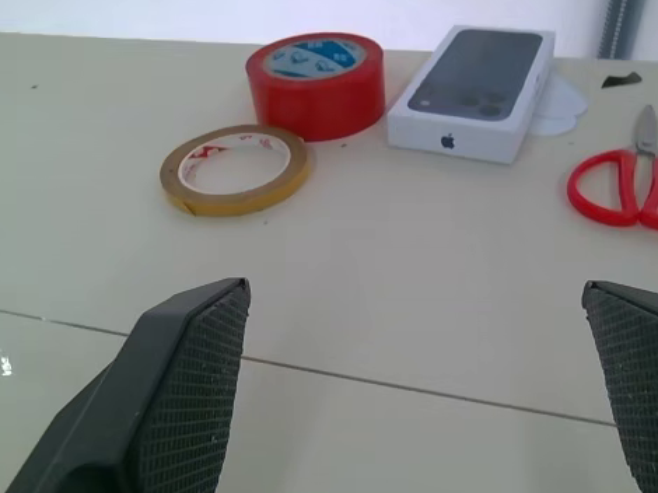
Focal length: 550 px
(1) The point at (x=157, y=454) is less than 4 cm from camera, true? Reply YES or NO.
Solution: NO
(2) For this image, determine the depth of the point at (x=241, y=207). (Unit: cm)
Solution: 36.8 cm
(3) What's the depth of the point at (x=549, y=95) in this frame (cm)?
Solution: 44.3 cm
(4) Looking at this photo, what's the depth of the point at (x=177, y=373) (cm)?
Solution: 6.8 cm
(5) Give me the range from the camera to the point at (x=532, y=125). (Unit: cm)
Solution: 41.5 cm
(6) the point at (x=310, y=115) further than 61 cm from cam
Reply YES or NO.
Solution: NO
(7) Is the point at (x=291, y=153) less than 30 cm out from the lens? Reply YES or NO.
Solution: NO
